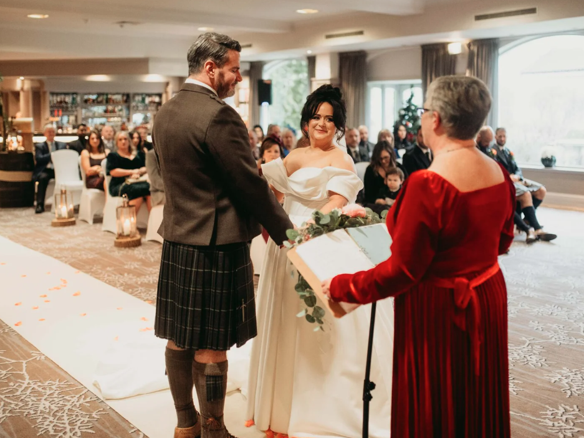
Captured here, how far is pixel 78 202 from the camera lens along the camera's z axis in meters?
10.3

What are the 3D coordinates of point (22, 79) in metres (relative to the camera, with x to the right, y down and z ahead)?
(-8.37, -4.33, 19.79)

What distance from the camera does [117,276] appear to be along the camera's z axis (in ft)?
19.9

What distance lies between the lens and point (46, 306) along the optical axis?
5052 millimetres

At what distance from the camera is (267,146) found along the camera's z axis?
18.9ft

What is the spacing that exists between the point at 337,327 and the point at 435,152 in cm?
110

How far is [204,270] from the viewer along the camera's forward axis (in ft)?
7.85

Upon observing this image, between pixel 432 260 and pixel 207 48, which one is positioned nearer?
pixel 432 260

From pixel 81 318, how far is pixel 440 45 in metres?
9.62

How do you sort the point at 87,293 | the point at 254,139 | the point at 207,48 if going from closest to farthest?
the point at 207,48
the point at 87,293
the point at 254,139

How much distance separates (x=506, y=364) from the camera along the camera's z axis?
6.27 ft

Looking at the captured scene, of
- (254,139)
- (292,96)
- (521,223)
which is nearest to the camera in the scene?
(521,223)

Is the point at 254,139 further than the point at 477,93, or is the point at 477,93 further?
the point at 254,139

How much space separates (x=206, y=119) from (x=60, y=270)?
456 centimetres

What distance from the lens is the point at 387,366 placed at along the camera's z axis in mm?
2725

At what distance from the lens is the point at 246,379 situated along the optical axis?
3364 mm

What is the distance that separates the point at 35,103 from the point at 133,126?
479cm

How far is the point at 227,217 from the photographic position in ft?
7.74

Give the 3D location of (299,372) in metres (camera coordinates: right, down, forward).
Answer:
(0.03, 0.66, 2.73)

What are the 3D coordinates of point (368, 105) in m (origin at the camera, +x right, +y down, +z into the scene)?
(1.76, -2.60, 14.49)

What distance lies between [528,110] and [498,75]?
86cm

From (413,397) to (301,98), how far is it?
16.0 m

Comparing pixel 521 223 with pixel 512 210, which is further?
pixel 521 223
